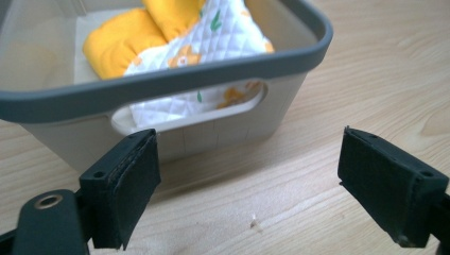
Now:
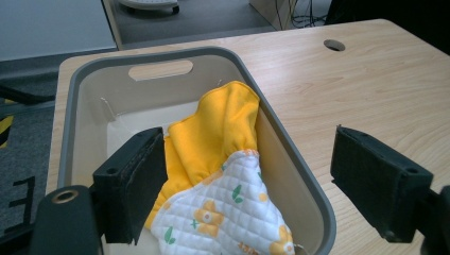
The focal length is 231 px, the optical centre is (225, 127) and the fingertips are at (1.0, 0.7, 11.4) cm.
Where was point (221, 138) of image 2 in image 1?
out of view
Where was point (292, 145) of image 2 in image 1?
out of view
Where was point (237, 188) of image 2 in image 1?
[216, 15]
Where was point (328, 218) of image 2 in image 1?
[320, 27]
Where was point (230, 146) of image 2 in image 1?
out of view
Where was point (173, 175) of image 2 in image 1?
[147, 37]
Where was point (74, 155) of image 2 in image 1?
out of view
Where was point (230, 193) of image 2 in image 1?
[209, 27]
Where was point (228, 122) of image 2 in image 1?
out of view
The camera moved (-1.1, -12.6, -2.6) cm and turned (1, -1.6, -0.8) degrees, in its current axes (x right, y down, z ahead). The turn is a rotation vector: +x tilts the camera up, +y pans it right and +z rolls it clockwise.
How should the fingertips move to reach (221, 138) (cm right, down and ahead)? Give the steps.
In image 1: out of view, so can't triangulate
Estimated depth ~ 21.9 cm
Right of the camera = (x - centre x) * depth / focal length = (221 - 225) * 21.9 / 231 = -0.4 cm
Down from the camera = (y - centre y) * depth / focal length = (138 - 127) * 21.9 / 231 = 1.0 cm
Offset = (right, down, depth) - fingertips = (-0.4, 1.0, 21.9) - (1.0, 0.7, 11.4) = (-1.4, 0.3, 10.5) cm
If I closed now, would that point be between the fingertips? no
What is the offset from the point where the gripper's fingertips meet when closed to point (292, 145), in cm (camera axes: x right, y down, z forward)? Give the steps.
In image 1: out of view, so can't triangulate
Estimated depth ~ 21.0 cm
Right of the camera = (x - centre x) * depth / focal length = (292 - 225) * 21.0 / 231 = 6.1 cm
Down from the camera = (y - centre y) * depth / focal length = (145 - 127) * 21.0 / 231 = 1.6 cm
Offset = (right, down, depth) - fingertips = (6.1, 1.6, 21.0) - (1.0, 0.7, 11.4) = (5.1, 0.9, 9.6) cm
If I closed now, would that point be between the fingertips? no
